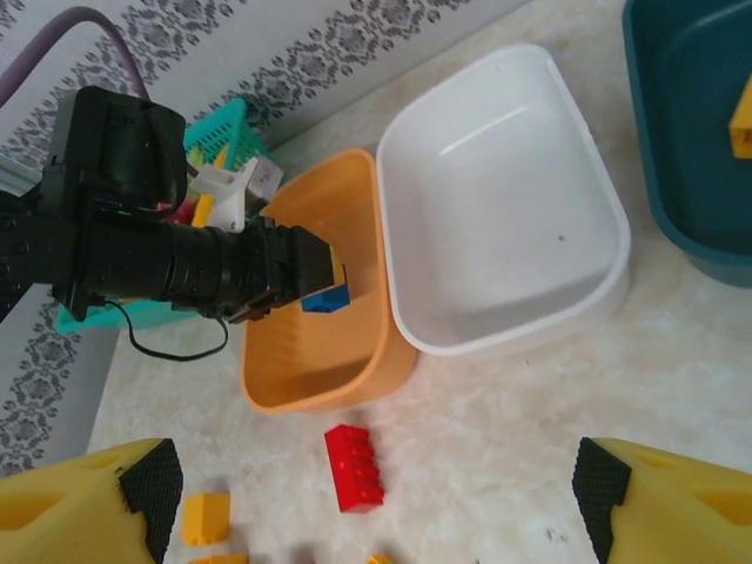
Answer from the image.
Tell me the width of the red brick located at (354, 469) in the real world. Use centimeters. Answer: 3.6 centimeters
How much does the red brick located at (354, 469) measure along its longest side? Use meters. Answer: 0.064 meters
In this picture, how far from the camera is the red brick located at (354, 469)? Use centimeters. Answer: 35.2 centimeters
